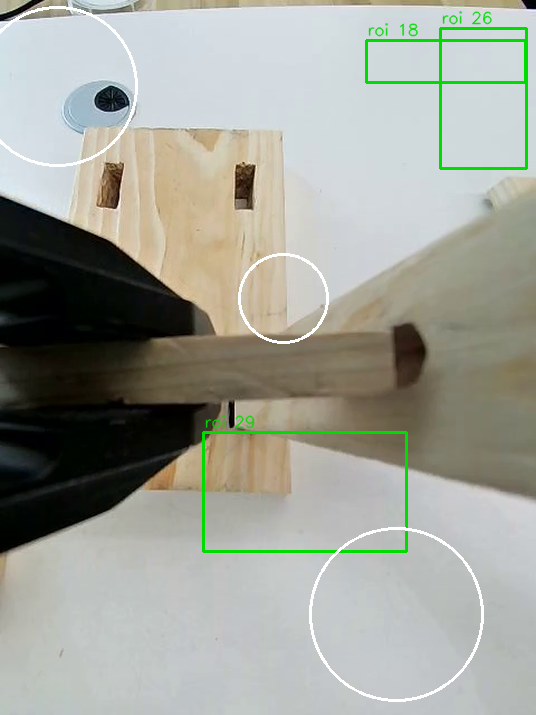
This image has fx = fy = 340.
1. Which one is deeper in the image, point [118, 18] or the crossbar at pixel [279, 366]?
Point [118, 18].
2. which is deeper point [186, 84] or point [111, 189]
Point [186, 84].
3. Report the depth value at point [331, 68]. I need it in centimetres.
About 28.2 centimetres.
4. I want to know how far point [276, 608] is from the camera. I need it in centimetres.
About 17.4 centimetres.
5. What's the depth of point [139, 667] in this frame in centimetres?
About 16.5 centimetres.
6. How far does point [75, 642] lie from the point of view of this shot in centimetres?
About 16.7 centimetres.
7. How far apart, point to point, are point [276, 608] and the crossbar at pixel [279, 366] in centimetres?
About 16.8 centimetres.
